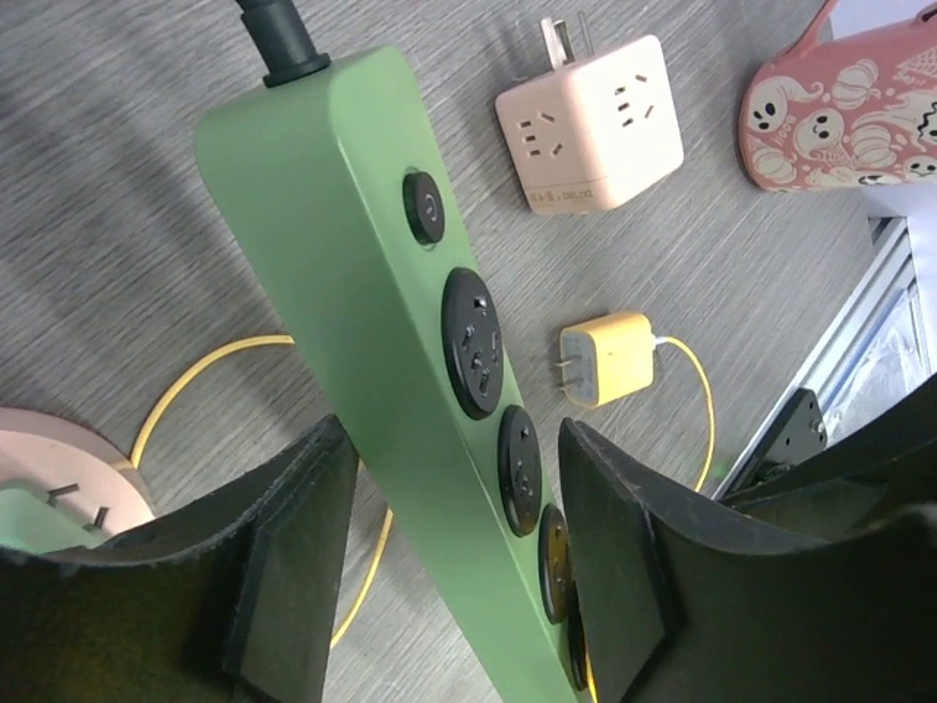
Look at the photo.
Looking at the yellow plug, you'd find the gripper off to the left in this shot.
the on-screen vertical direction for getting the white adapter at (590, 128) to the yellow plug is down
In the image, the sideways direction toward the white adapter for the gripper is right.
